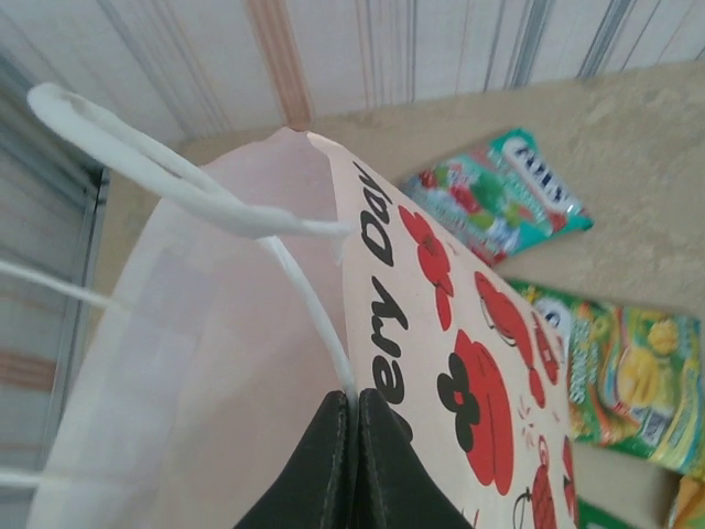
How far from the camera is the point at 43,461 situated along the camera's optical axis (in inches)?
17.62

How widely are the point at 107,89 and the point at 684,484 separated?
2.115 feet

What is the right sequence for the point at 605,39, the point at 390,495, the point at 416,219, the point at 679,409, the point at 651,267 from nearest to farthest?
the point at 390,495 → the point at 416,219 → the point at 679,409 → the point at 651,267 → the point at 605,39

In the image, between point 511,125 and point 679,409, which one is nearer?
point 679,409

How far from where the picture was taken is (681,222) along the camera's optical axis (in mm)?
423

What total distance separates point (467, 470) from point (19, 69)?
1.770 feet

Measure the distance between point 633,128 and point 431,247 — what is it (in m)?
0.439

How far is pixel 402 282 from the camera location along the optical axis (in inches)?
5.37

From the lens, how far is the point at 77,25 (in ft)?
1.294

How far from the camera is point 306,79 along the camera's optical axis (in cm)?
47.9

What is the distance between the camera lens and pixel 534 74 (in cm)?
50.1

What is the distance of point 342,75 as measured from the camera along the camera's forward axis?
47.9 centimetres

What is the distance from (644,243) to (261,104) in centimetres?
43.7

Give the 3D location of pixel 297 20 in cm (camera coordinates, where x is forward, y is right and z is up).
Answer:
(41.3, -4.8, 23.4)

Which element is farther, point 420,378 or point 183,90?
point 183,90

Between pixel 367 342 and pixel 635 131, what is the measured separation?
508 millimetres

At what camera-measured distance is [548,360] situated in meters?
0.248

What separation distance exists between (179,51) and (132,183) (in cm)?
17.6

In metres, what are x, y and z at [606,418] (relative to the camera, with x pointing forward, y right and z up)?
(0.336, 0.205, -0.124)

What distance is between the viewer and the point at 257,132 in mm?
533

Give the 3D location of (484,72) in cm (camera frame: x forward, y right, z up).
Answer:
(49.1, 15.7, 21.8)

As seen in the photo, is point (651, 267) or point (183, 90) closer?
point (651, 267)

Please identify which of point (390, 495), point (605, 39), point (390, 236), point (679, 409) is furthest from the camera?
point (605, 39)
